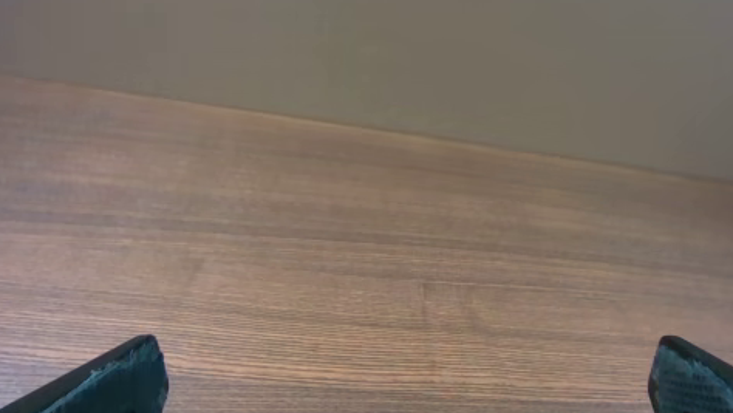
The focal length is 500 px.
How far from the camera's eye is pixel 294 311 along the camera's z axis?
0.347 meters

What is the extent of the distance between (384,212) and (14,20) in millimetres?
441

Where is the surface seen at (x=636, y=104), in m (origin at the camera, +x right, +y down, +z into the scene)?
(0.345, -0.130, 0.606)

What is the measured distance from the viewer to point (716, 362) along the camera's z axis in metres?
0.076

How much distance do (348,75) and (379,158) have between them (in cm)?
10.9

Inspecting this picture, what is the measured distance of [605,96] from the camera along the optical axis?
1.967ft

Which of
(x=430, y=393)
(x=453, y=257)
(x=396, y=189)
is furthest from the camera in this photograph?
(x=396, y=189)

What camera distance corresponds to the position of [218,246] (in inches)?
15.41

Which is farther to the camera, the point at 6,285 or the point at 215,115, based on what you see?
the point at 215,115

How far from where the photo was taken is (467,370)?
0.324 meters

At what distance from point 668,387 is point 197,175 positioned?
0.441 metres

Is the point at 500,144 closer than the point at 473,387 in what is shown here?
No

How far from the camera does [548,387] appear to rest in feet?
1.054

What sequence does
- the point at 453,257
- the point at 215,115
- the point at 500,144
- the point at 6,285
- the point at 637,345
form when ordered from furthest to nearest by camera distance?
1. the point at 500,144
2. the point at 215,115
3. the point at 453,257
4. the point at 637,345
5. the point at 6,285

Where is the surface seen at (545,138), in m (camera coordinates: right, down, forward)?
(0.233, -0.089, 0.633)

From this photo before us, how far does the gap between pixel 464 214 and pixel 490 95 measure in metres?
0.189

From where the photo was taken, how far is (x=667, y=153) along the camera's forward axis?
64.9 centimetres

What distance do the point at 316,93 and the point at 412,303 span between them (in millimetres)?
319

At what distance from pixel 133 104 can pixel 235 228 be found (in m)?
0.254

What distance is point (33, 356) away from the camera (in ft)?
0.957

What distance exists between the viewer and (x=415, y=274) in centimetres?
39.9

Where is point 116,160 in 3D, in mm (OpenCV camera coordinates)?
(-224, -43, 472)

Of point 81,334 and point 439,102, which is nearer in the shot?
point 81,334
